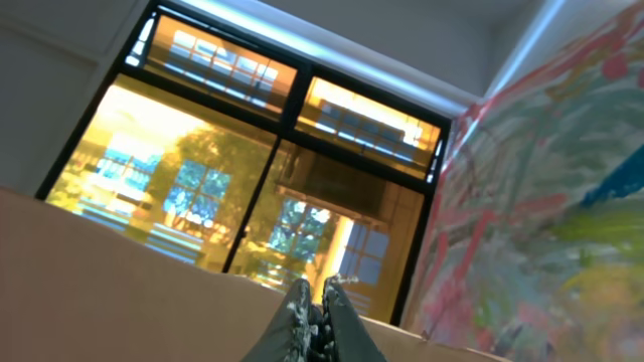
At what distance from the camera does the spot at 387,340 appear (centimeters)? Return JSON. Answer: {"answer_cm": 49.8}
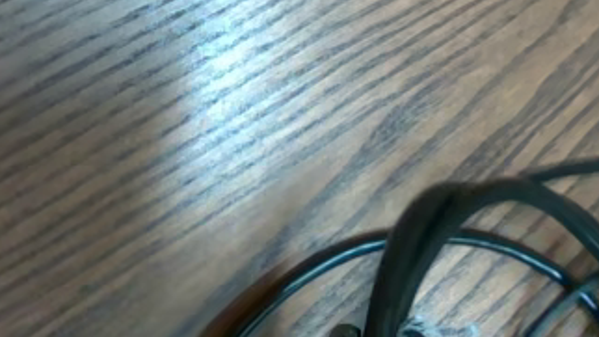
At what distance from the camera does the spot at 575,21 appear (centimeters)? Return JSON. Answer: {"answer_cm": 17.4}
